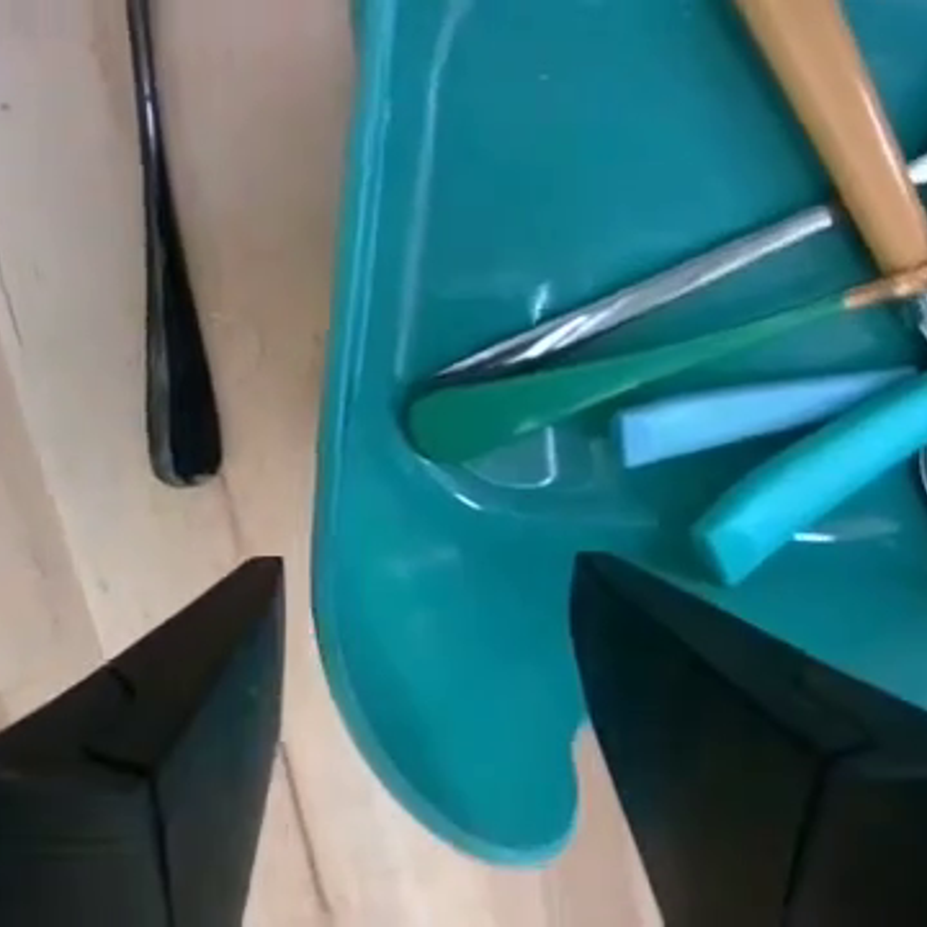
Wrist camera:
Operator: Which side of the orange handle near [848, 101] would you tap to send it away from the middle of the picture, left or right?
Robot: left
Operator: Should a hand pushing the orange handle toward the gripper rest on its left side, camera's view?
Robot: no
